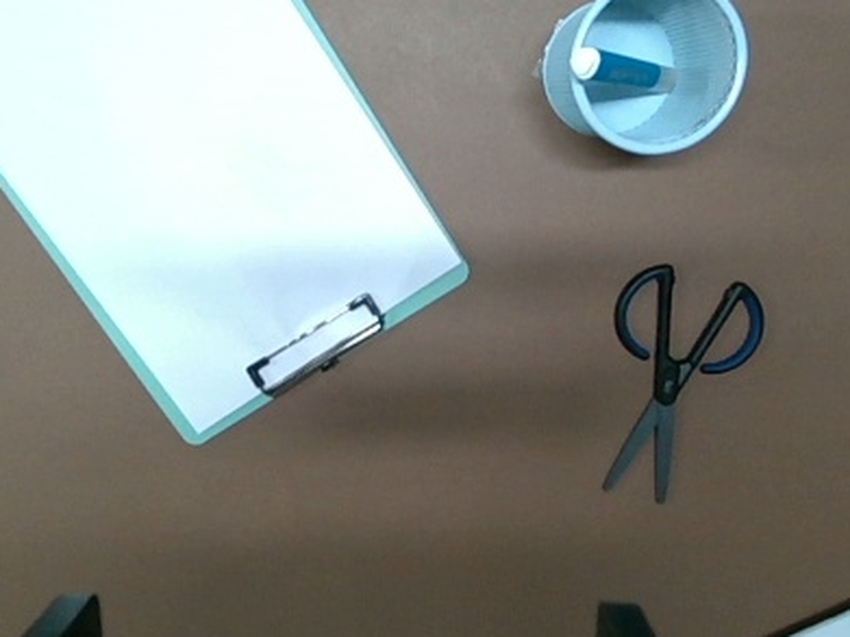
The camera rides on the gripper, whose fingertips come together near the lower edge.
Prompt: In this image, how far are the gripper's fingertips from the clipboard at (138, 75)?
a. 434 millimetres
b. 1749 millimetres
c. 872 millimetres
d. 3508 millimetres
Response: a

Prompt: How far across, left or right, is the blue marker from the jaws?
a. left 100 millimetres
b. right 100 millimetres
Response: b

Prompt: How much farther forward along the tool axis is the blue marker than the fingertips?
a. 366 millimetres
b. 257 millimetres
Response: b

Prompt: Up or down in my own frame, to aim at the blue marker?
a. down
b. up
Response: b

